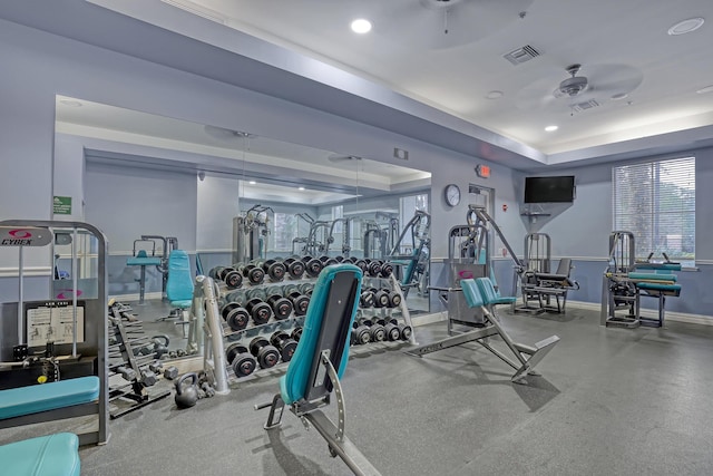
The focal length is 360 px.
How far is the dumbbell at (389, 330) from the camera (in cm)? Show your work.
Edges: (388, 317), (388, 341)
Physical span ≈ 25.5 cm
Apparent span = 341 - 317 = 24 px
Depth = focal length × physical span / apparent span = 360 × 25.5 / 24 = 382.5 cm
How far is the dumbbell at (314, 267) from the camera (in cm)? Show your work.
Edges: (304, 266), (323, 266)
Physical span ≈ 20.4 cm
Apparent span = 323 - 304 = 19 px
Depth = focal length × physical span / apparent span = 360 × 20.4 / 19 = 386.5 cm
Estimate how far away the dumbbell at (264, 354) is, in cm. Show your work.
Edges: (256, 337), (273, 366)
Physical span ≈ 28.2 cm
Apparent span = √((273 - 256)² + (366 - 337)²) = 34 px
Depth = focal length × physical span / apparent span = 360 × 28.2 / 34 = 298.6 cm
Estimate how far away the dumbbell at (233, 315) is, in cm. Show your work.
Edges: (235, 303), (235, 331)
Physical span ≈ 24.0 cm
Apparent span = 331 - 303 = 28 px
Depth = focal length × physical span / apparent span = 360 × 24.0 / 28 = 308.6 cm
